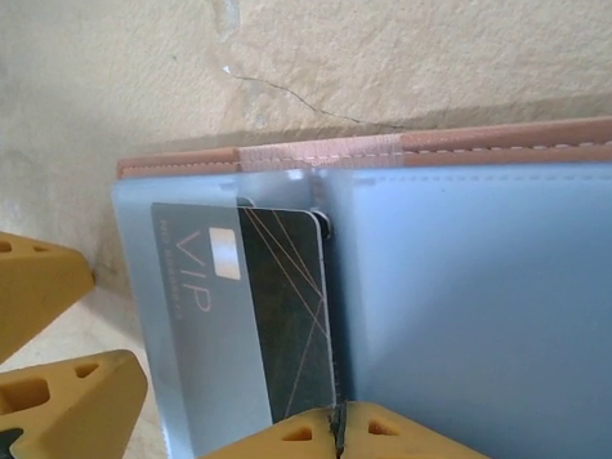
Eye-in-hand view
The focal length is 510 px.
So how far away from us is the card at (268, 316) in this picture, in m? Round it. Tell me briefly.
In camera coordinates, the card at (268, 316) has a depth of 0.11 metres.

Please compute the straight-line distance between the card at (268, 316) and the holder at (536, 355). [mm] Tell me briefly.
Going straight from the card at (268, 316) to the holder at (536, 355) covers 55 millimetres.

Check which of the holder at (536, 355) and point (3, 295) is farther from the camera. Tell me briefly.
Of the two, the holder at (536, 355) and point (3, 295), the farther is point (3, 295).

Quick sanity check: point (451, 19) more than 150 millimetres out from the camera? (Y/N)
N

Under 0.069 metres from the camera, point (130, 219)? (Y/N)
N

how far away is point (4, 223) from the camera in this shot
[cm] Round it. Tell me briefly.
Relative to the camera, point (4, 223) sits at a depth of 25 centimetres.

